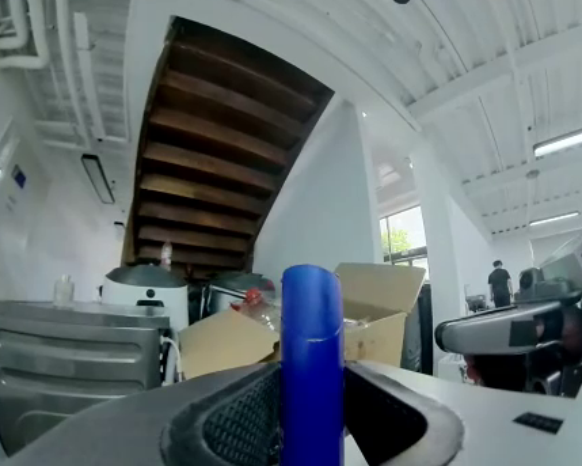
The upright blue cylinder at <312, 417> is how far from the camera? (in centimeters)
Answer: 6.5 centimeters
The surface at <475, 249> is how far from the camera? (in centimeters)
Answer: 460.5 centimeters
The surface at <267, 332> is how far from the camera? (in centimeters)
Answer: 52.9 centimeters
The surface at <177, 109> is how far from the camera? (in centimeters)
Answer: 139.6 centimeters
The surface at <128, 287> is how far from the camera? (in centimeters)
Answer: 96.7 centimeters
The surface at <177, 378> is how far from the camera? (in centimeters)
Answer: 44.0 centimeters
